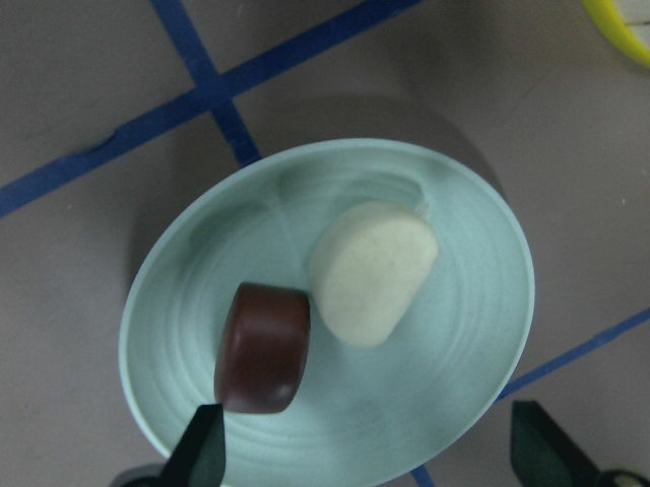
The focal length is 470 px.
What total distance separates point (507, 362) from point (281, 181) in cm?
15.6

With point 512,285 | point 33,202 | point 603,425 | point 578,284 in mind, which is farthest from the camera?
point 603,425

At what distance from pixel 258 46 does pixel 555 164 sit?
15.5 centimetres

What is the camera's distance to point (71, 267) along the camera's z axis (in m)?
0.202

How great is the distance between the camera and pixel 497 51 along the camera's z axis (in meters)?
0.206

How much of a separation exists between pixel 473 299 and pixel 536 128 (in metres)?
0.091

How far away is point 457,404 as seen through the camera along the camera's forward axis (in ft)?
0.868

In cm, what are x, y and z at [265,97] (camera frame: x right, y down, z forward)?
(-2.6, -5.9, 19.2)

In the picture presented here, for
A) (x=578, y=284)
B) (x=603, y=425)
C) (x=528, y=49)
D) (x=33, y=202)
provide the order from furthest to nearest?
(x=603, y=425) → (x=578, y=284) → (x=528, y=49) → (x=33, y=202)

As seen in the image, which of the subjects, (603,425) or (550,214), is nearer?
(550,214)

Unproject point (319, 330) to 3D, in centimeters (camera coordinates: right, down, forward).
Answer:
(-0.5, 4.5, 24.1)

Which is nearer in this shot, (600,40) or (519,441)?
(519,441)

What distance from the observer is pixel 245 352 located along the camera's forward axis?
0.196 metres

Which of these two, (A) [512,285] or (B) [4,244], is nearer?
(B) [4,244]

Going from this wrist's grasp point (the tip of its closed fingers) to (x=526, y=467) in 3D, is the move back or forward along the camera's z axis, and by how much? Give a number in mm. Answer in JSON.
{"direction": "back", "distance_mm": 26}

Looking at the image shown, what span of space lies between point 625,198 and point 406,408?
16.8 cm

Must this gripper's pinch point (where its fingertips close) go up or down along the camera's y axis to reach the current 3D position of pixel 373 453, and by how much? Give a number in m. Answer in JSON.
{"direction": "down", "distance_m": 0.062}

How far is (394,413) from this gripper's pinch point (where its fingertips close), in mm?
120

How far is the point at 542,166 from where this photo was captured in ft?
0.771

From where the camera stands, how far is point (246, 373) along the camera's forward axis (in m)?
0.198

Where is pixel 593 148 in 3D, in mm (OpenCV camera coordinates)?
(134, -48, 238)

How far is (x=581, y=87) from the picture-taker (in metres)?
0.222

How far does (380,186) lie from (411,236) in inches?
1.25

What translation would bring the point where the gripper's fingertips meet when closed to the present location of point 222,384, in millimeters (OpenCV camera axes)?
(-57, 2, 39)

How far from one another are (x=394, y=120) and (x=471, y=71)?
0.040 meters

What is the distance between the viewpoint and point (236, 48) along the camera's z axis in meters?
0.182

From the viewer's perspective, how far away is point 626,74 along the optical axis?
0.224 meters
